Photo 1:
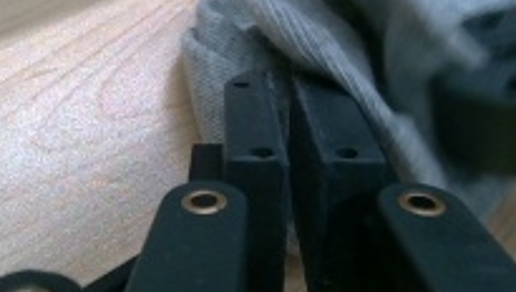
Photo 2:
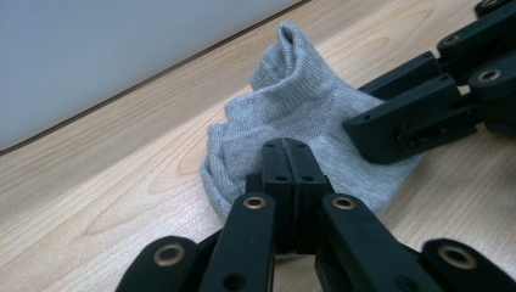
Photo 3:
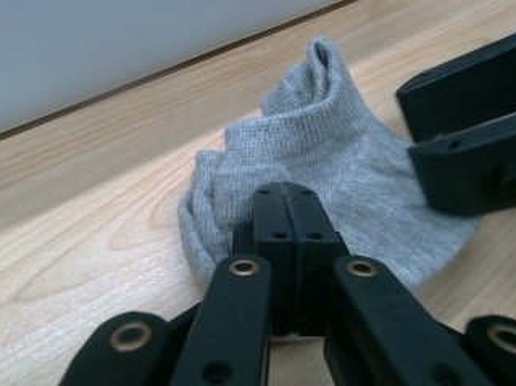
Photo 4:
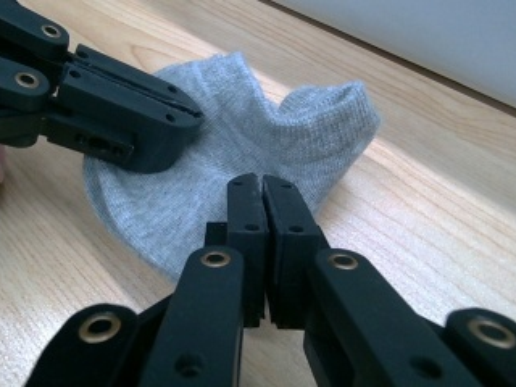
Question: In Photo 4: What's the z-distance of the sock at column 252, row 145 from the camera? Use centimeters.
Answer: The sock at column 252, row 145 sits about 10 cm away.

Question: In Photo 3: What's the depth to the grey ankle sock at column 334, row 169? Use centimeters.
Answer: Around 10 cm.

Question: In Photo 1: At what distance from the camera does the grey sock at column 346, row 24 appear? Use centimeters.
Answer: Its depth is about 10 cm.

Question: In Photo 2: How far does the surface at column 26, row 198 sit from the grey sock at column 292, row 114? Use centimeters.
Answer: Close to 13 cm.

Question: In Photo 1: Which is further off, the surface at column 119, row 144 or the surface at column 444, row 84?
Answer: The surface at column 119, row 144 is the farther one.

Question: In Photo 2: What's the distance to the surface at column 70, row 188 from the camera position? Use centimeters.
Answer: Roughly 12 cm from the viewpoint.

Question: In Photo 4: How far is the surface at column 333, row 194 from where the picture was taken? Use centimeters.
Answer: 13 cm, roughly.

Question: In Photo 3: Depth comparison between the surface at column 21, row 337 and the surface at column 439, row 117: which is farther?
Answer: It would be the surface at column 439, row 117.

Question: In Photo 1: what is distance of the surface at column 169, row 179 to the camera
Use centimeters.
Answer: Estimated at 11 cm.

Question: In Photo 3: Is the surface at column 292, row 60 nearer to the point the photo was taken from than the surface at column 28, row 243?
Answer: Nope

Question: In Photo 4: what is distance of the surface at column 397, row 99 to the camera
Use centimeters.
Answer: The camera is 15 cm from the surface at column 397, row 99.

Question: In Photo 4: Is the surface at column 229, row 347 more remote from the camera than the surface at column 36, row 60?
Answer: Nope

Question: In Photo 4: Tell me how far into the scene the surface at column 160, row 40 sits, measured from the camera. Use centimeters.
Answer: It's 17 cm away.

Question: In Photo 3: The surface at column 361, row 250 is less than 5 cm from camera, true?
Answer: Nope

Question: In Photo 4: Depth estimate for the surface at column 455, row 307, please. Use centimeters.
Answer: Close to 11 cm.

